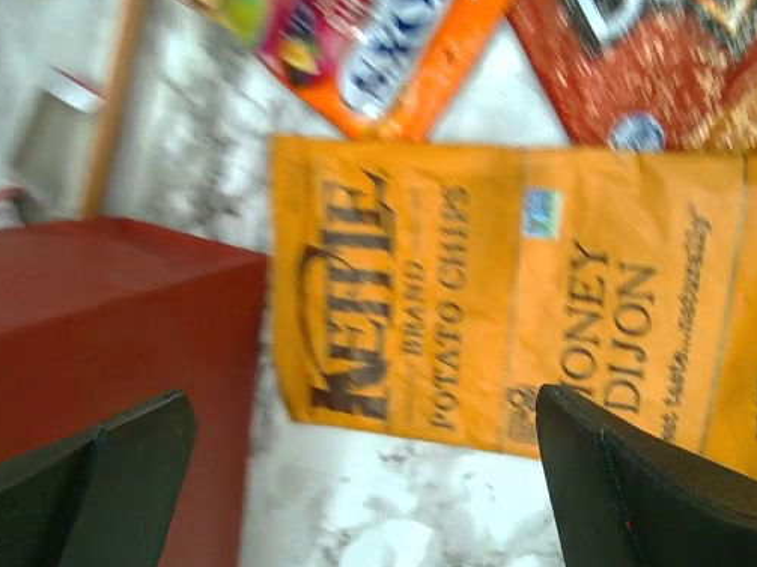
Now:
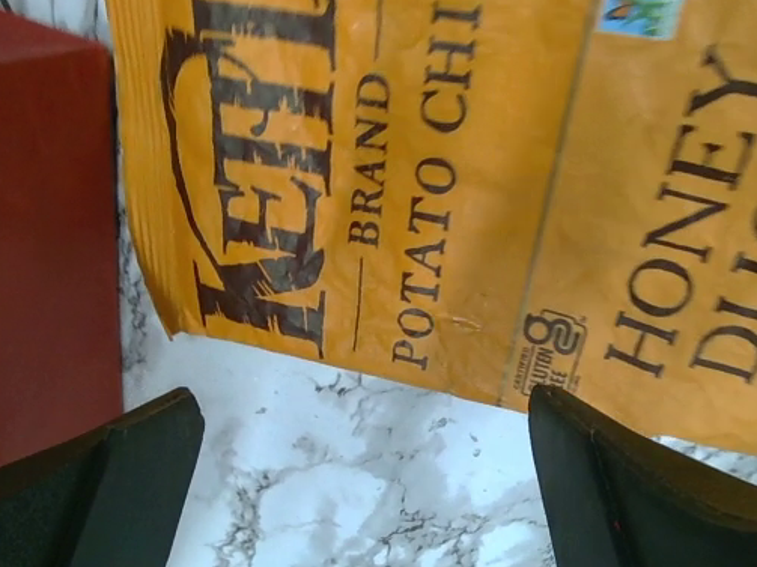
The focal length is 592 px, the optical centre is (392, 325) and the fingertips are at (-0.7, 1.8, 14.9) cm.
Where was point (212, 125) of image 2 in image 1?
[326, 293]
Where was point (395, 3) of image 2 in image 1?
[422, 228]
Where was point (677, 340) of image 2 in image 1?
[594, 393]
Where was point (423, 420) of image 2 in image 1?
[454, 475]
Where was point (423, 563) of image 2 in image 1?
out of view
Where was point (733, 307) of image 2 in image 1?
[617, 369]
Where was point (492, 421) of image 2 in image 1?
[499, 470]
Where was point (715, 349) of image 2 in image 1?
[614, 395]
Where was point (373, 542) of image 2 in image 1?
out of view
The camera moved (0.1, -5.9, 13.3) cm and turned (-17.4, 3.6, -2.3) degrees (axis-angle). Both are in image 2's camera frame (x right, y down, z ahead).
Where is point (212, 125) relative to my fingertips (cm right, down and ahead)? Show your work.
In image 1: (326, 293)
Lens distortion: small
Corrected for the turn = (326, 293) rotated by (17.4, -3.6, 2.3) degrees = (287, 99)
Parallax in x = 287 - 212 = 75 px
Pixels from centre = 287 - 392 = -105 px
Depth = (focal length * move right - pixels from centre * move ahead) / parallax = (592 * 0.1 - (-105) * 13.3) / 75 = (59.2 - (-1396.5)) / 75 = 1455.7 / 75 = 19.4 cm
Right of the camera = (x - centre x) * depth / focal length = (212 - 392) * 19.4 / 592 = -5.9 cm
Down from the camera = (y - centre y) * depth / focal length = (125 - 325) * 19.4 / 592 = -6.6 cm
Offset = (right, down, depth) - fingertips = (-5.9, -6.6, 19.4) - (-0.7, 1.8, 14.9) = (-5.2, -8.4, 4.5) cm
Is that point where the fingertips would close? no
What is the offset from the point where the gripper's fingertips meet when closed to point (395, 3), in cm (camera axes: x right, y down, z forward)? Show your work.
In image 1: (422, 228)
Lens distortion: small, but the point shifts too little to triangulate reliably
Depth: about 15.8 cm
Right of the camera = (x - centre x) * depth / focal length = (395 - 392) * 15.8 / 592 = 0.1 cm
Down from the camera = (y - centre y) * depth / focal length = (3 - 325) * 15.8 / 592 = -8.6 cm
Offset = (right, down, depth) - fingertips = (0.1, -8.6, 15.8) - (-0.7, 1.8, 14.9) = (0.8, -10.4, 0.9) cm
Is that point where the fingertips would close? no
